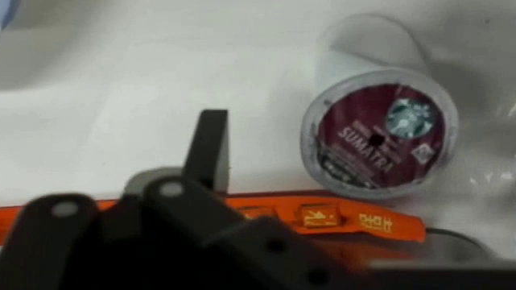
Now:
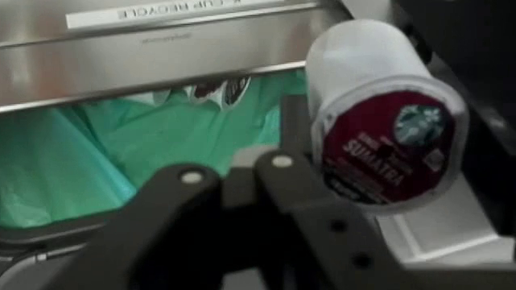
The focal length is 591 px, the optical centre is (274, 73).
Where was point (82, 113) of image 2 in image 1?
out of view
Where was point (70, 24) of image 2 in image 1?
out of view
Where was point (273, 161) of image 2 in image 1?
on the gripper
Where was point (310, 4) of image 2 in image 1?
out of view
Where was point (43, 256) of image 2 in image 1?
out of view
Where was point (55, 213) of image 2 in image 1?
out of view
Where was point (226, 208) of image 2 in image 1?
on the gripper
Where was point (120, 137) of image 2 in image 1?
out of view
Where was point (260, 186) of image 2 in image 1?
on the gripper
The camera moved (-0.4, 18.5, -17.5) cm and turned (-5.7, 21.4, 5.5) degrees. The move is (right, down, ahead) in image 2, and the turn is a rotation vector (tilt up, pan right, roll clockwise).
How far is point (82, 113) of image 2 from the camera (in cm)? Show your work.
Match in image 1: out of view, so can't triangulate
Estimated depth ~ 39.6 cm
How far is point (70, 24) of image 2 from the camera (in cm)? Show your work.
Match in image 1: out of view, so can't triangulate
Estimated depth ~ 30.8 cm
